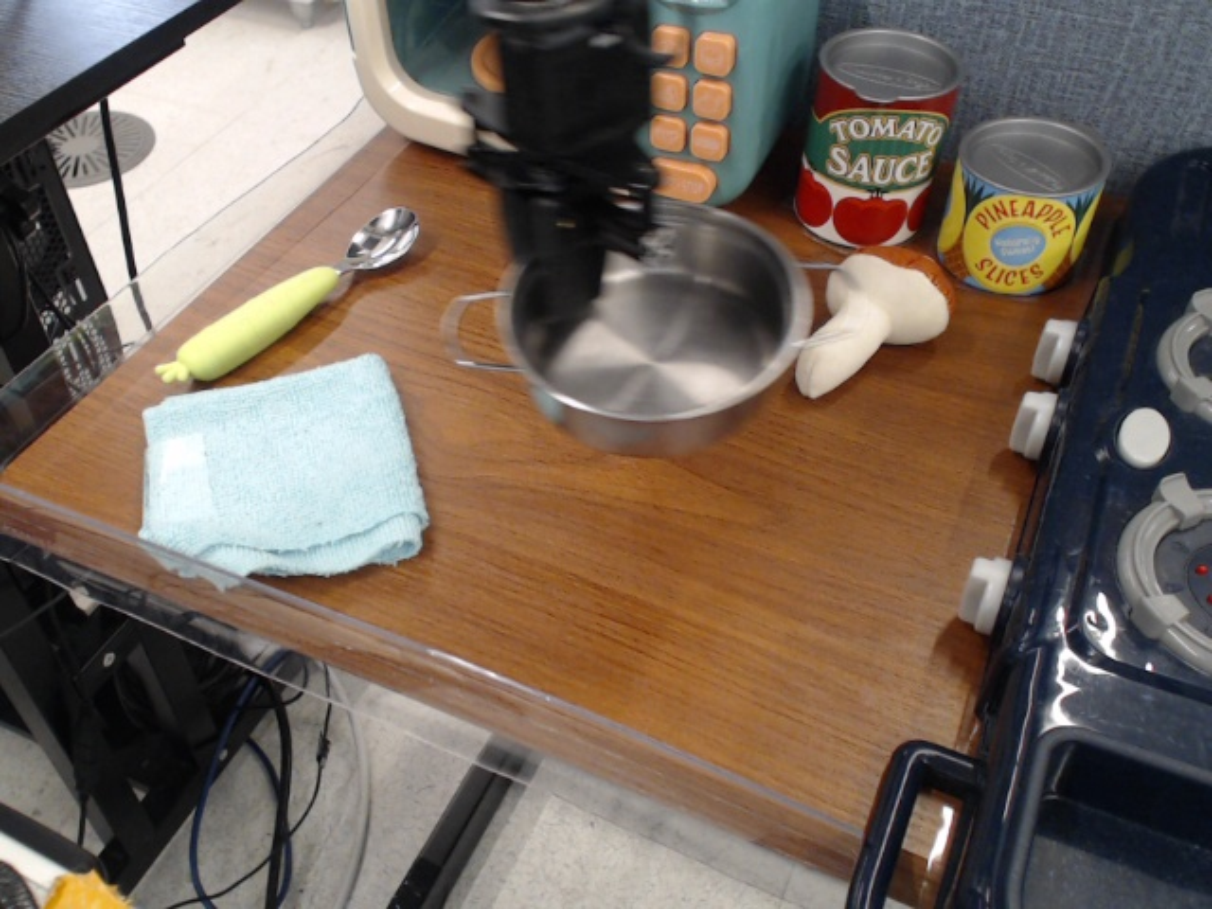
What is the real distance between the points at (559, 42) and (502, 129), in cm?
4.6
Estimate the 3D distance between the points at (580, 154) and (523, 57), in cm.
3.4
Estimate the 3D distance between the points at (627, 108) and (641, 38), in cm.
2.3
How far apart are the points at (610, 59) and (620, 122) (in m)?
0.022
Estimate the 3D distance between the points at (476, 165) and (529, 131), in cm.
5.4
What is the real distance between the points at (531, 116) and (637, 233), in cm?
5.2
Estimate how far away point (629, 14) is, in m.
0.367
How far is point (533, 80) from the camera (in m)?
0.363
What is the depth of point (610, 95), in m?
0.377
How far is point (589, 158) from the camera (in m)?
0.369
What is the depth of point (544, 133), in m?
0.371
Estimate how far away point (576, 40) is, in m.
0.358
